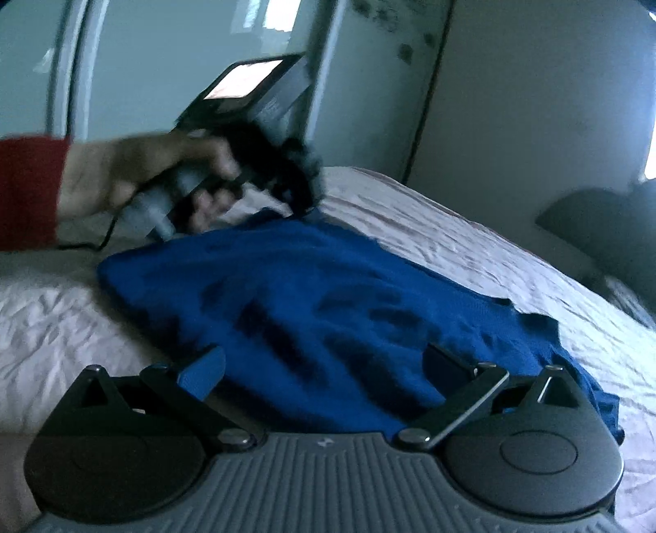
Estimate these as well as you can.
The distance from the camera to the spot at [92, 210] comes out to 18.0 cm.
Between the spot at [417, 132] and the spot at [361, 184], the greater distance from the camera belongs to the spot at [417, 132].
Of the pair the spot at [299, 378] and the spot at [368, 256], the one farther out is the spot at [368, 256].
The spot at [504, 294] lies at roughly 34.4 cm from the camera.
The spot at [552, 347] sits 24.8 cm from the camera.
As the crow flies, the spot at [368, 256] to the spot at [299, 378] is 17.9 cm.
